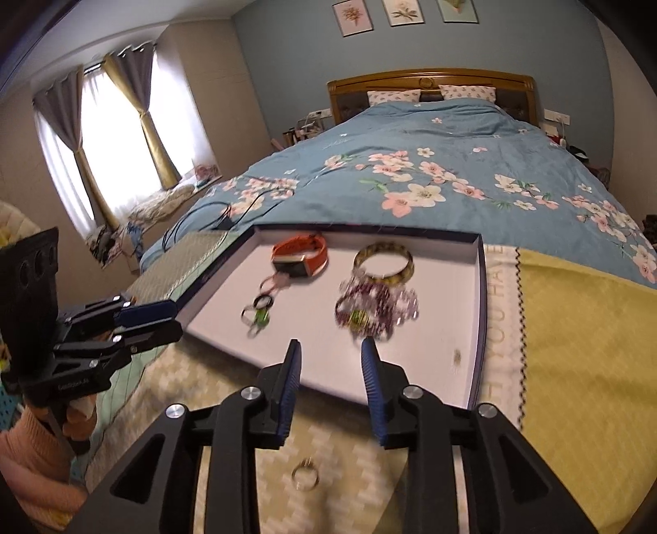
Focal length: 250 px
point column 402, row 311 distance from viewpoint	20.9 cm.
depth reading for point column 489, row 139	85.8 cm.
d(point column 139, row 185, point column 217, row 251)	236.6 cm.
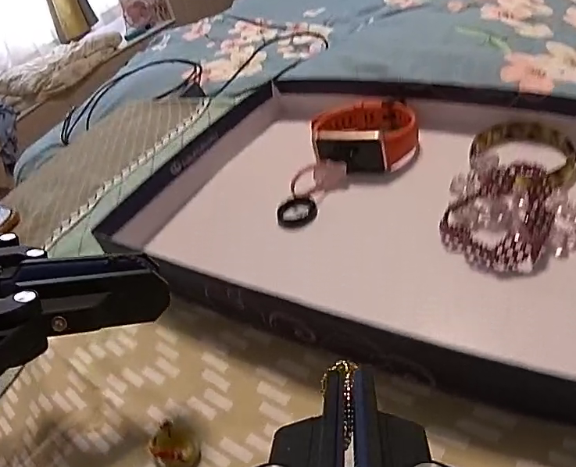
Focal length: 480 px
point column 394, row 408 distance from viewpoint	16.4 cm.
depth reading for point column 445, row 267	20.7 cm.
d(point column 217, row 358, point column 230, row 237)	8.3 cm.
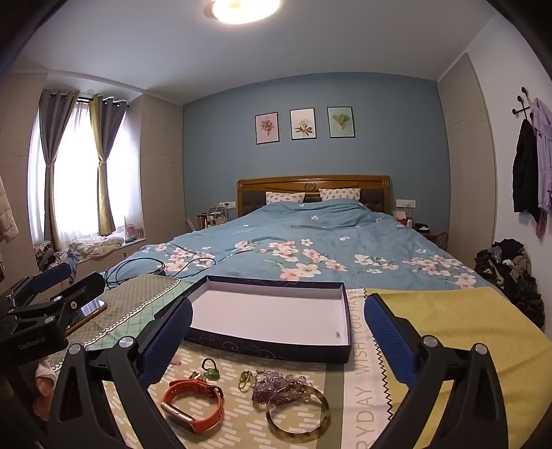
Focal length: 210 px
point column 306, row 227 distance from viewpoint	143.7 cm.
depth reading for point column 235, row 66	178.8 cm.
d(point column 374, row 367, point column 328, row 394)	7.2 cm.
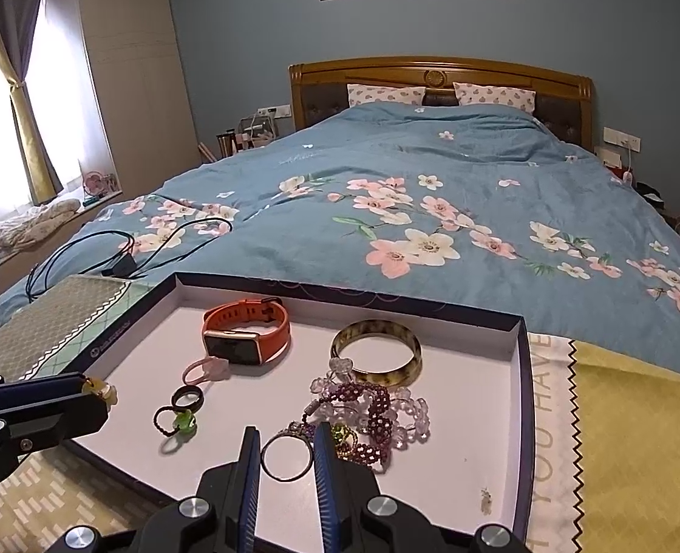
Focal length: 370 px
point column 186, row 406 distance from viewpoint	21.4 cm.
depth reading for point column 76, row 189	213.2 cm.
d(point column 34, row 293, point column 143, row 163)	192.3 cm.
